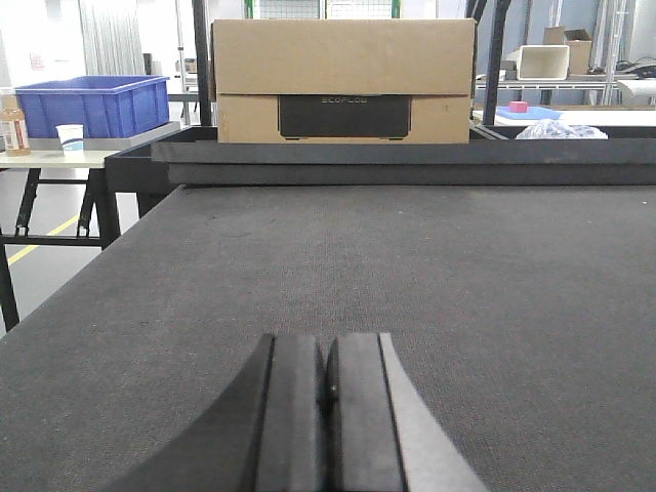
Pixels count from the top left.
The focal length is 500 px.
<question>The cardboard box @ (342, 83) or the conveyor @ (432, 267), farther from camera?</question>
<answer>The cardboard box.</answer>
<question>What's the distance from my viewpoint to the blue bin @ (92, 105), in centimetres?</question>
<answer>143.1 centimetres.</answer>
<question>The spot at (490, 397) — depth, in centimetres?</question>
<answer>It's about 35.3 centimetres away.</answer>
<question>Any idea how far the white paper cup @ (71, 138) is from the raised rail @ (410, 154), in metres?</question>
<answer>Approximately 0.959 metres.</answer>
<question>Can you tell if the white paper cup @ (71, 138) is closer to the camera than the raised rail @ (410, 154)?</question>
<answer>no</answer>
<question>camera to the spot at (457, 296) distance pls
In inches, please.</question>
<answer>It's roughly 19.6 inches from the lens.</answer>
